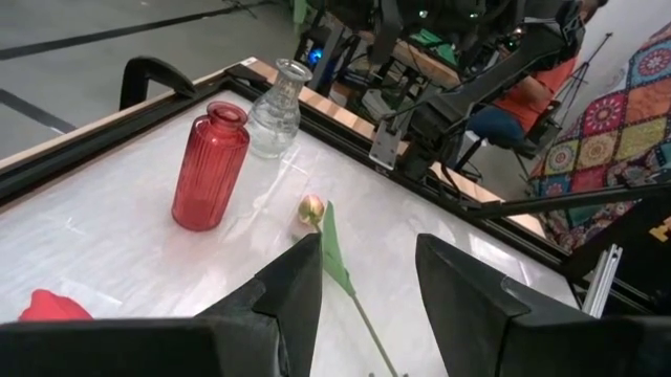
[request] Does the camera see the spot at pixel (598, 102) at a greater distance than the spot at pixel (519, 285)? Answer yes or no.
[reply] yes
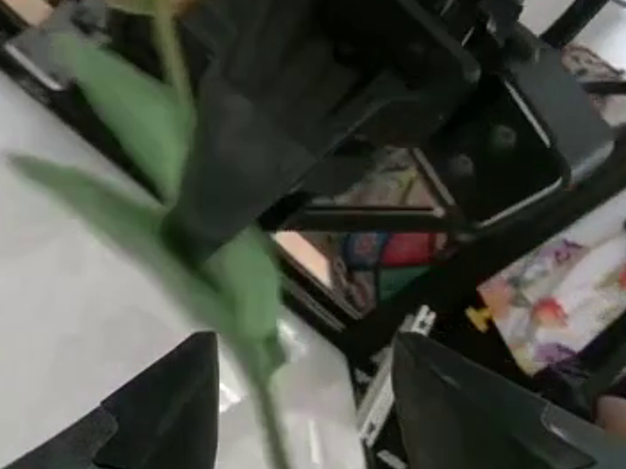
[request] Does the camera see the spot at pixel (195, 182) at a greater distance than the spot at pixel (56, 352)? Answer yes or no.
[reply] no
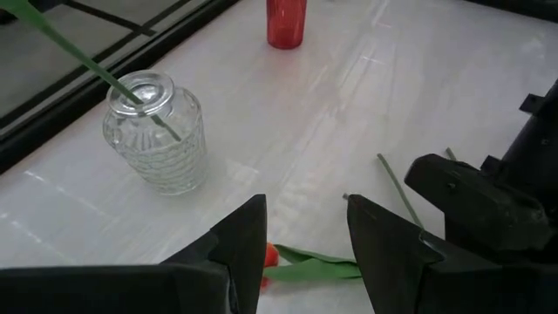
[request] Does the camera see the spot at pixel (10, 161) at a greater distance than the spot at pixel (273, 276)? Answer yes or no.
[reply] yes
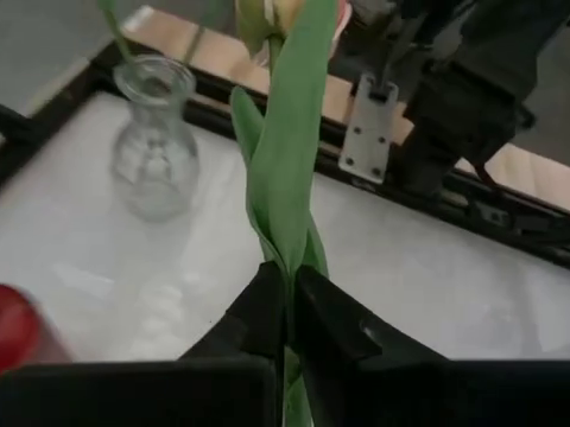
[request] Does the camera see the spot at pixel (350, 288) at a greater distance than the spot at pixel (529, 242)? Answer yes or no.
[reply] no
